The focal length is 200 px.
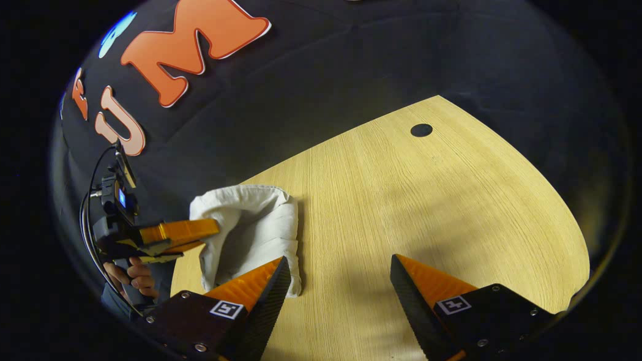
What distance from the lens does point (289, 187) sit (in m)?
0.53

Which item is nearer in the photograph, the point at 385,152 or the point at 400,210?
the point at 400,210

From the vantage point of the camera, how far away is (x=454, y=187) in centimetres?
27.4

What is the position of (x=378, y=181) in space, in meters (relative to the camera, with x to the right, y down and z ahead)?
(0.114, 0.002, 0.378)

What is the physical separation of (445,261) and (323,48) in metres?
0.51

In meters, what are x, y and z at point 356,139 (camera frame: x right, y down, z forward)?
(0.095, -0.124, 0.510)

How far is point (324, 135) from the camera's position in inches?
22.50

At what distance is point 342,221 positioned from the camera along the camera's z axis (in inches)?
14.24

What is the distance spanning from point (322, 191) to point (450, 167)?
0.922ft

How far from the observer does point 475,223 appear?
21.7cm

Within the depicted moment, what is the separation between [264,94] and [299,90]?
8.9 centimetres

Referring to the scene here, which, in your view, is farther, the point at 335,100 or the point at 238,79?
the point at 335,100

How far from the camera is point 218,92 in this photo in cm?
39.5

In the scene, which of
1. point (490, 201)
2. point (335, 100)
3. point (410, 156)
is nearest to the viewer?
point (490, 201)

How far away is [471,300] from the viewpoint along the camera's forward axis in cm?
5.6

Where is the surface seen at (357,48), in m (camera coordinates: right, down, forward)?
(0.075, -0.336, 0.340)

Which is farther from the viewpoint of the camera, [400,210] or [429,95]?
[429,95]

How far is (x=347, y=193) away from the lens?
0.40 m

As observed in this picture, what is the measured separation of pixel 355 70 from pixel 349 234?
0.41 meters

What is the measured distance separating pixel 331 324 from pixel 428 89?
65.5 centimetres

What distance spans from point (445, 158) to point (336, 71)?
1.069 ft

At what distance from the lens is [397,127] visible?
1.485 ft

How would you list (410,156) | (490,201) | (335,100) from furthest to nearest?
(335,100), (410,156), (490,201)
